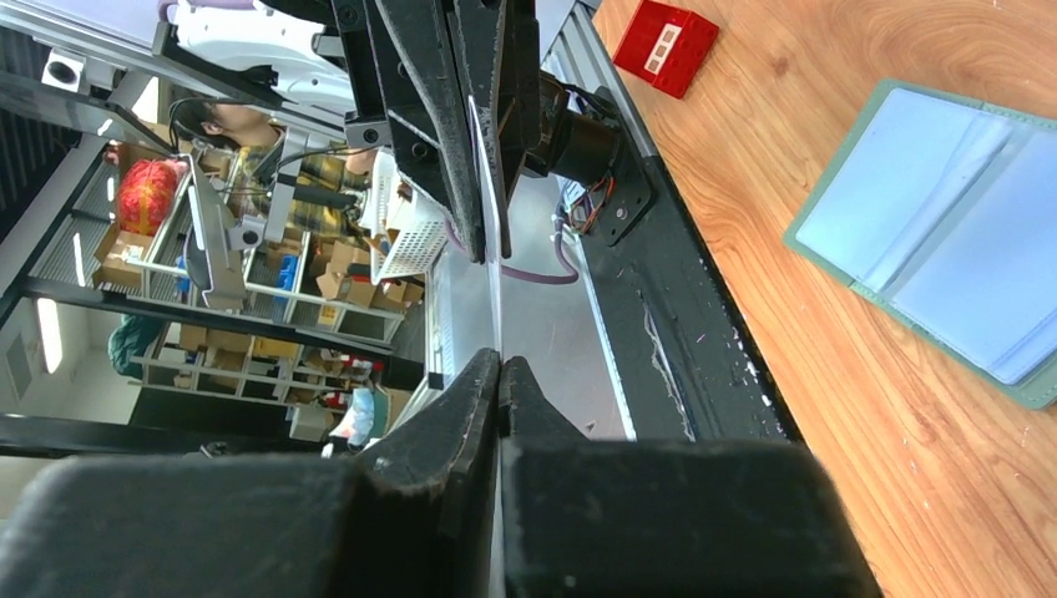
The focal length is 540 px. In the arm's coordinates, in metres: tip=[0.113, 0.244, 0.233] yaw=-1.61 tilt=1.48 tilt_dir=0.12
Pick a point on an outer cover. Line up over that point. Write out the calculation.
Outer cover: at (1025, 395)
Where the gripper would land: (924, 452)
Offset right in the picture: about 0.046 m
Offset up in the picture: about 0.012 m
Picture right, in the arm's axes = (cos(yaw), sin(yaw)) = (cos(-1.61), sin(-1.61)) = (-0.039, -0.999)
Picture up, in the arm's axes = (-sin(yaw), cos(yaw)) = (0.999, -0.039)
Move = offset right * picture right + offset up * picture up = 0.046 * (-0.039, -0.999) + 0.012 * (0.999, -0.039) = (0.010, -0.046) m
New position = tip + move = (0.113, 0.244) + (0.010, -0.046) = (0.123, 0.198) m
Distance to move = sqrt(0.010^2 + (-0.046)^2) = 0.047 m
Lined up before moving (within 0.02 m)? 0.047 >= 0.02, so no
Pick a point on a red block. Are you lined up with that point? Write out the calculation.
Red block: at (669, 37)
Where the gripper would land: (924, 452)
Offset right in the picture: about -0.062 m
Offset up in the picture: about 0.354 m
Picture right, in the arm's axes = (cos(yaw), sin(yaw)) = (cos(-1.61), sin(-1.61)) = (-0.039, -0.999)
Picture up, in the arm's axes = (-sin(yaw), cos(yaw)) = (0.999, -0.039)
Move = offset right * picture right + offset up * picture up = -0.062 * (-0.039, -0.999) + 0.354 * (0.999, -0.039) = (0.356, 0.048) m
New position = tip + move = (0.113, 0.244) + (0.356, 0.048) = (0.469, 0.292) m
Distance to move = sqrt(0.356^2 + 0.048^2) = 0.359 m
Lined up (within 0.02 m)? 0.359 >= 0.02, so no
